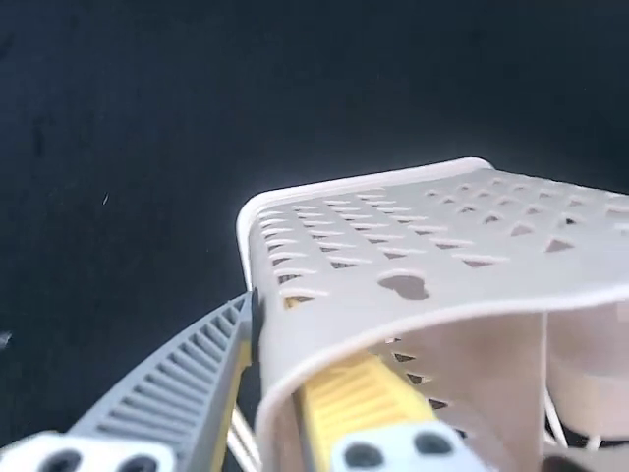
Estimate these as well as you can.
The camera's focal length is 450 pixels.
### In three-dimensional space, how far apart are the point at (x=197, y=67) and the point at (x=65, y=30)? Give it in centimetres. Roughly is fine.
8

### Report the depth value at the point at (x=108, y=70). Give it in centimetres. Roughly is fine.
27

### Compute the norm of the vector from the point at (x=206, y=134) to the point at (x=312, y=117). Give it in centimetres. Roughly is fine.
7

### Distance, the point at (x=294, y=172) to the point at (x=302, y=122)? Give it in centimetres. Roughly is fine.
3

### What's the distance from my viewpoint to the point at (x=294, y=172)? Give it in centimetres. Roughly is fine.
27

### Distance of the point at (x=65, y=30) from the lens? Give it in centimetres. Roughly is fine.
28

